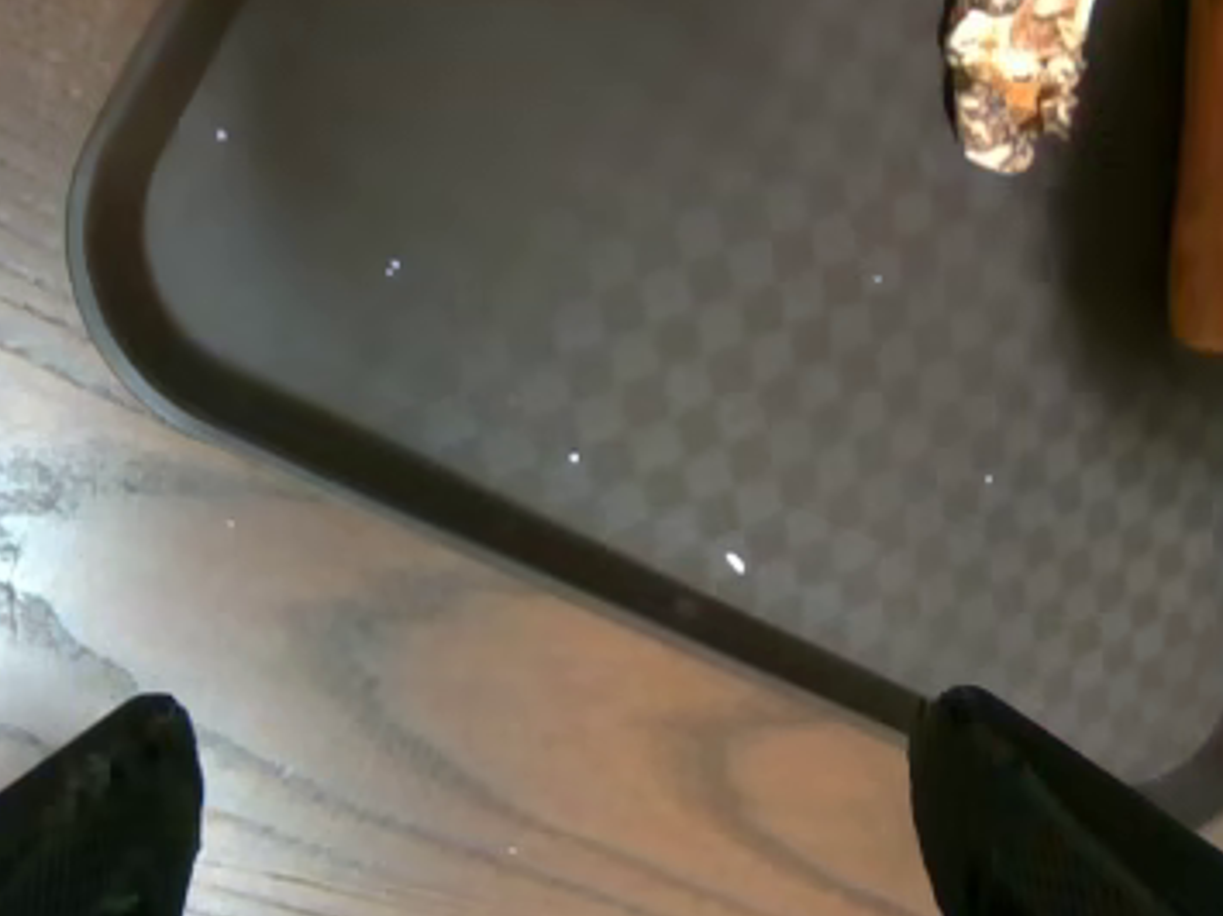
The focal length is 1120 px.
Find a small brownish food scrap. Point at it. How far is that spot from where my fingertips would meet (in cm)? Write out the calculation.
Where the fingertips would meet: pixel (549, 749), depth ≈ 9.5 cm
Small brownish food scrap: pixel (1021, 12), depth ≈ 28.0 cm
Forward = object depth - fingertip depth = 28.0 - 9.5 = 18.5 cm
Right of the fingertips ≈ 11.7 cm
Down from the fingertips ≈ -12.0 cm
Straight-line distance = sqrt(forward^2 + right^2 + down^2) = sqrt(18.5^2 + 11.7^2 + (-12.0)^2) = 25.0 cm
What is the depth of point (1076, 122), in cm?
31.6
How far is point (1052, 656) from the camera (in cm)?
35.3
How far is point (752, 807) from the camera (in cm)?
32.7
